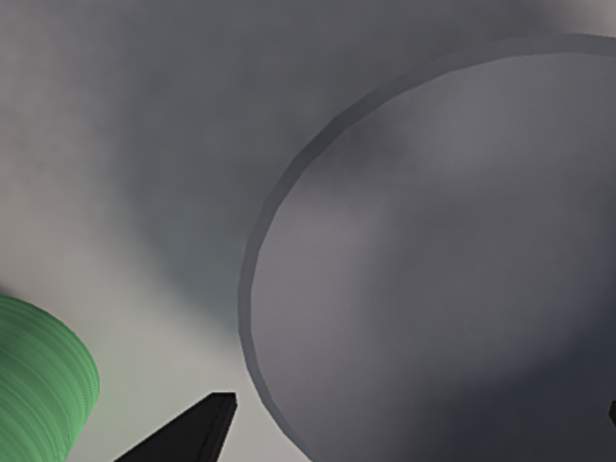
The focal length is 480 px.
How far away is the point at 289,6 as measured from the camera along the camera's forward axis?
0.107 metres

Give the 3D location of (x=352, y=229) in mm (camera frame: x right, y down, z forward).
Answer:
(11, 0, 117)

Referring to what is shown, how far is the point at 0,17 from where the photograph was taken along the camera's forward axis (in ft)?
0.390

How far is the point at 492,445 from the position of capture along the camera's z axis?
13.4 centimetres

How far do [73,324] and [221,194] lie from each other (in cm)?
6.7

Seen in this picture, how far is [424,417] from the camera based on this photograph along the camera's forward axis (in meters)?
0.137

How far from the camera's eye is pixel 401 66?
4.22 inches

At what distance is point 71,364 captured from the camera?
14.8cm

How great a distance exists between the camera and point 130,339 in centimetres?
15.3

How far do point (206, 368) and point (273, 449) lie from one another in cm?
3.9

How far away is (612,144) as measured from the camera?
9.7 cm

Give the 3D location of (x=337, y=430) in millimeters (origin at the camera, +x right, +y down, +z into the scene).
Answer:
(9, 55, 130)
